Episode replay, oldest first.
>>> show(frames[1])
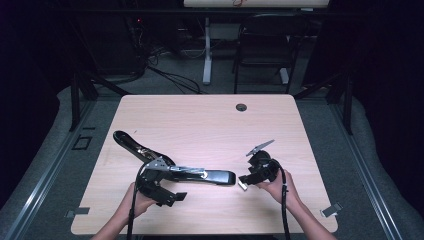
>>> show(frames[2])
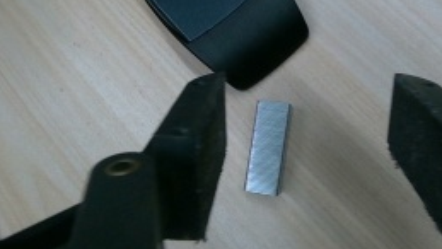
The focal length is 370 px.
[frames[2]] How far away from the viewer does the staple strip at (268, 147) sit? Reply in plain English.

Looking through the camera, the staple strip at (268, 147) is about 13.6 cm away.

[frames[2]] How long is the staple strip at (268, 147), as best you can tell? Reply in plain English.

Measured along its longest side, the staple strip at (268, 147) is about 3.3 cm.

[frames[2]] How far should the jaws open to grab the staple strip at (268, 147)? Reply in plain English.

The width of the staple strip at (268, 147) is 1.2 cm.

